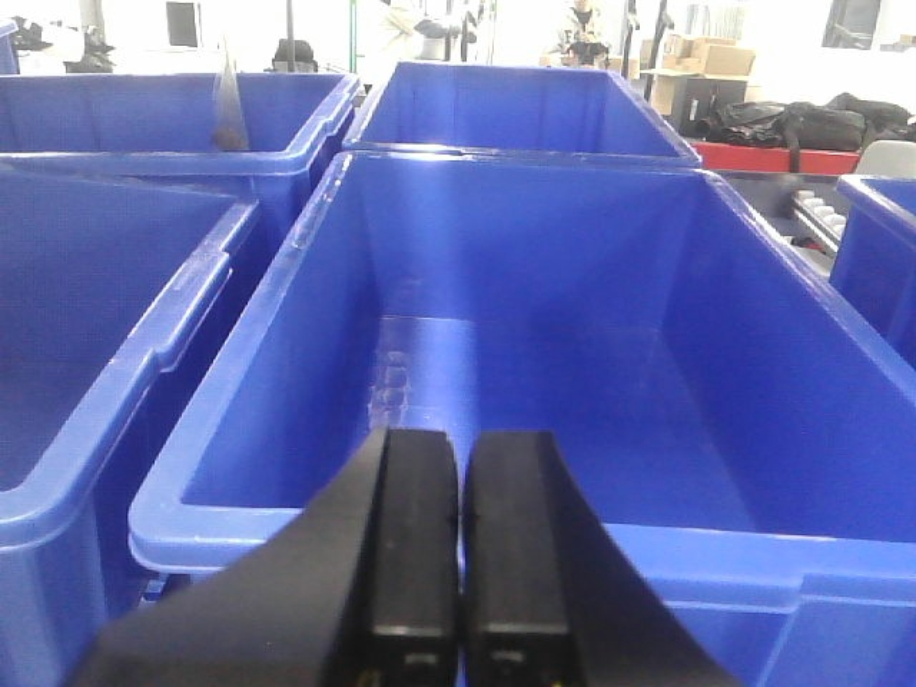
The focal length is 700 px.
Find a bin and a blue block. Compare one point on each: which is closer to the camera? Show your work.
Bin: at (434, 108), depth ~ 105.5 cm
Blue block: at (621, 311), depth ~ 69.9 cm
Comparison: 69.9 < 105.5
Closer to the camera: blue block
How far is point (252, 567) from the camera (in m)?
0.074
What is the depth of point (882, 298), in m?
0.579
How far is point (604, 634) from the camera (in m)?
0.068
